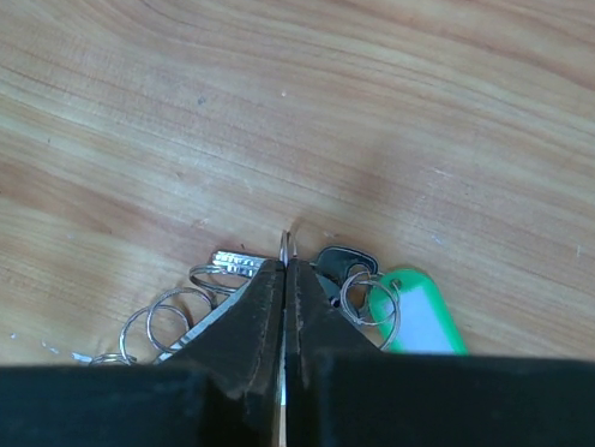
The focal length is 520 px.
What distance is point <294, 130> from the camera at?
6.1 in.
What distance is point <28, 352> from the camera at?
7.2 in.
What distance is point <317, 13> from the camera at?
5.8 in.
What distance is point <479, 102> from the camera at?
5.9 in.
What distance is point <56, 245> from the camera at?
6.8 in.
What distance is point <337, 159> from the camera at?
6.2 in.
